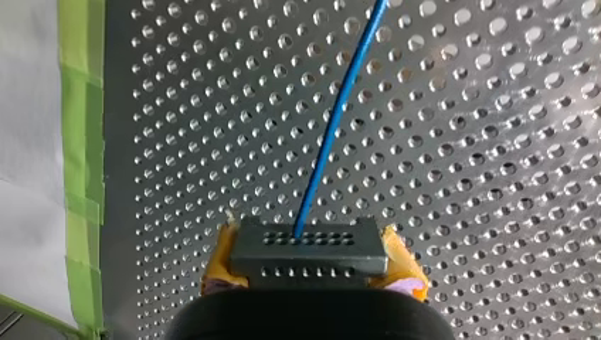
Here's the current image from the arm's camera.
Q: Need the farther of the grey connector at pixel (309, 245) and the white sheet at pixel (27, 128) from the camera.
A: the white sheet
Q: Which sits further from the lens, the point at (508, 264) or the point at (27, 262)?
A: the point at (27, 262)
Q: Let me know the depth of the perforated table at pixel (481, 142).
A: 10.7 in
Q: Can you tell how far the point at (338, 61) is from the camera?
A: 10.8 in
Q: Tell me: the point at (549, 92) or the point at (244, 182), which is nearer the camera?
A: the point at (549, 92)
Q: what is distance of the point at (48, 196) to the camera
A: 16.7 in
